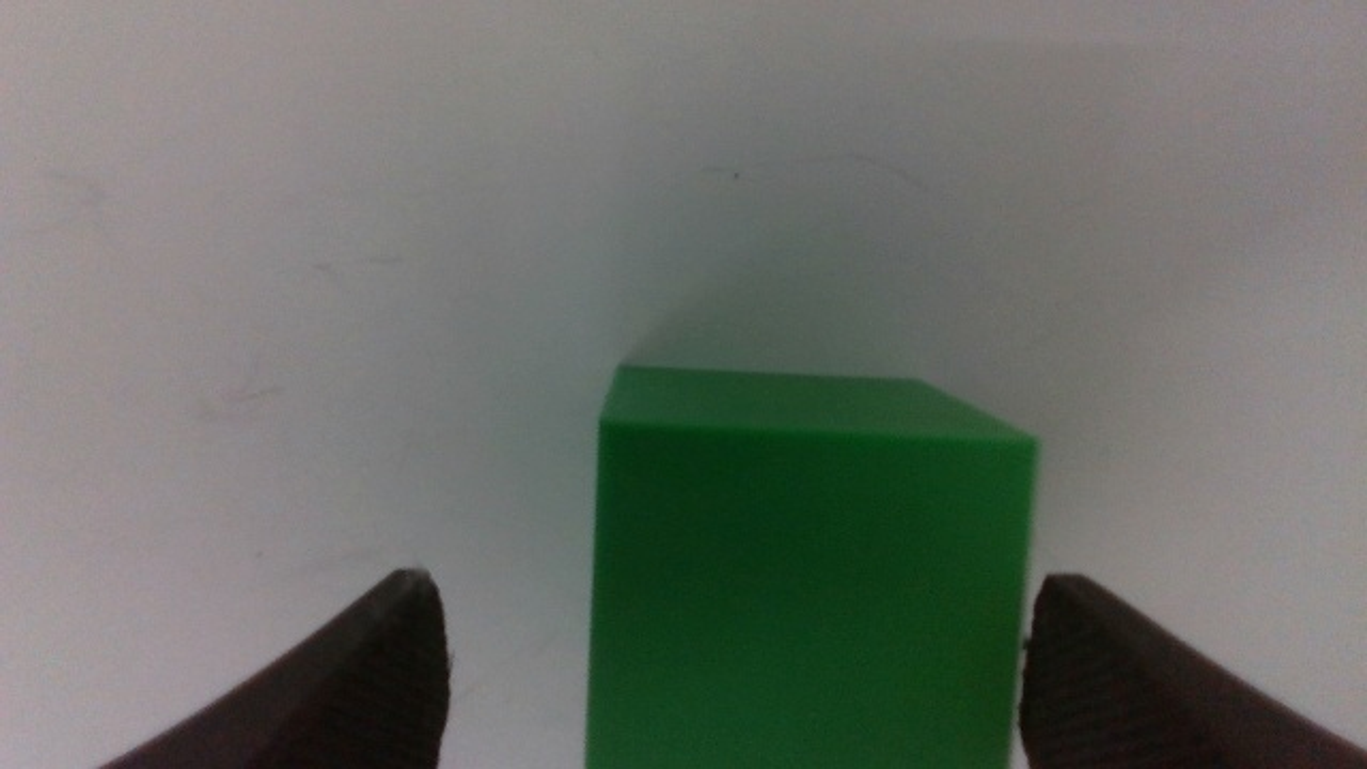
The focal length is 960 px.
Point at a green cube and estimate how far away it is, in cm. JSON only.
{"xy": [812, 567], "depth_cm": 11.3}
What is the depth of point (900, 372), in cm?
16.1
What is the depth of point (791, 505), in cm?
11.2
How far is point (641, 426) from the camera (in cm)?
11.0
